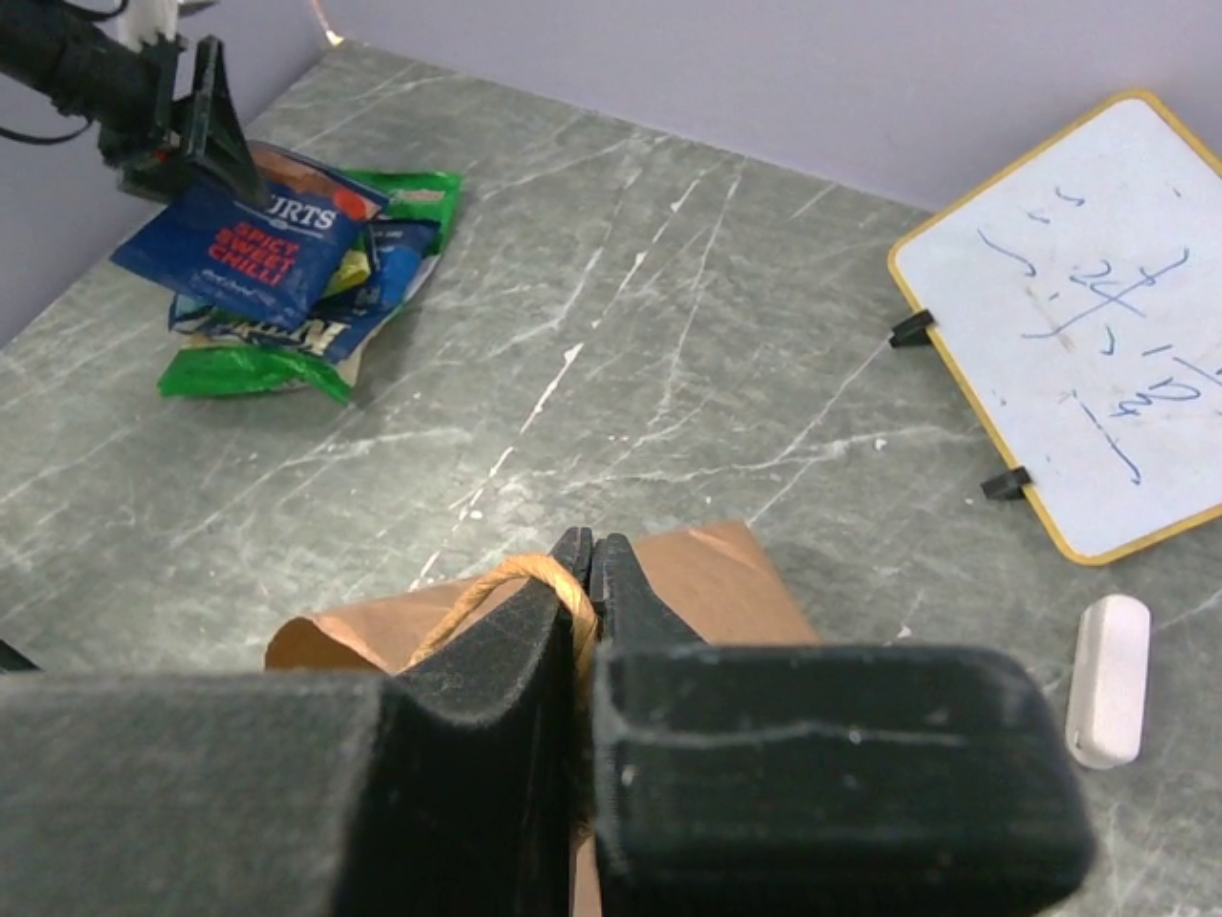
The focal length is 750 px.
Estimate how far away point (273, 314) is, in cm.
58.8
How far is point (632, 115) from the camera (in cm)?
78.3
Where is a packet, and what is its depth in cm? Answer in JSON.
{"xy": [260, 266], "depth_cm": 60.2}
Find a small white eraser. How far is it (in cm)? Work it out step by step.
Position in the image: (1104, 717)
Edge pixels: (1099, 769), (1118, 594)
Size in pixels = √((1118 − 1099)² + (769 − 594)²) = 176 px
Real size ≈ 10.7 cm
Depth = focal length × real size ÷ size in pixels = 750 × 10.7 ÷ 176 = 45.6 cm
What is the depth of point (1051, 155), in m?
0.567
